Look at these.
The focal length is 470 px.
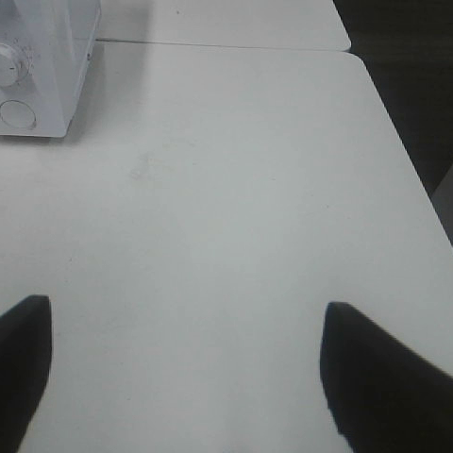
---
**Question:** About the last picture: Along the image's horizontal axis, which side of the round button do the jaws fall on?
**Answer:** Right.

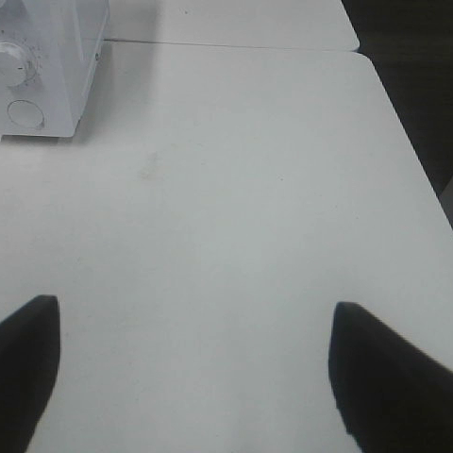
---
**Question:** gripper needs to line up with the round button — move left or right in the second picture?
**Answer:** Left.

